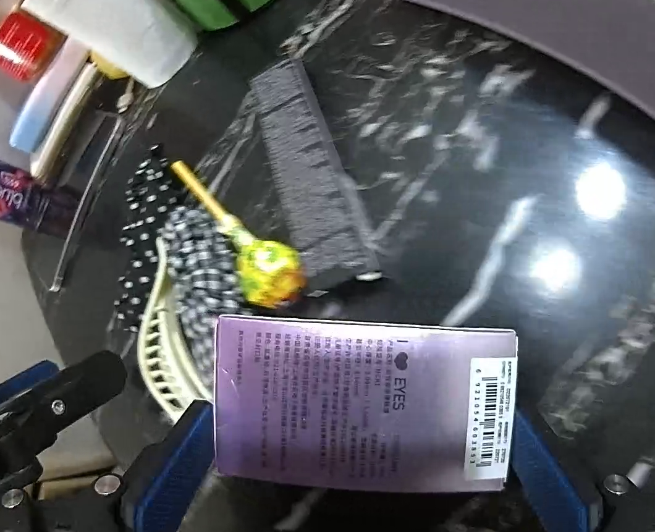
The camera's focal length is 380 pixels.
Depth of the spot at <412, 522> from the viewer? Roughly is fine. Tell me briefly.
0.12 m from the camera.

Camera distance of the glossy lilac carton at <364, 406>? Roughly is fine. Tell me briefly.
Roughly 0.10 m from the viewpoint.

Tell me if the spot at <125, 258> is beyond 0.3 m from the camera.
no

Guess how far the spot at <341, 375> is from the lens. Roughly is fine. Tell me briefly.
Around 0.10 m.

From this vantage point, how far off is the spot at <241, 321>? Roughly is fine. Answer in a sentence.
It's about 0.11 m away.

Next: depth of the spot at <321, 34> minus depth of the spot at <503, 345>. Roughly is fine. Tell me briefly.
Roughly 0.09 m farther from the camera.

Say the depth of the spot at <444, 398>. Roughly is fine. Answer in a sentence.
The camera is 0.10 m from the spot at <444, 398>.

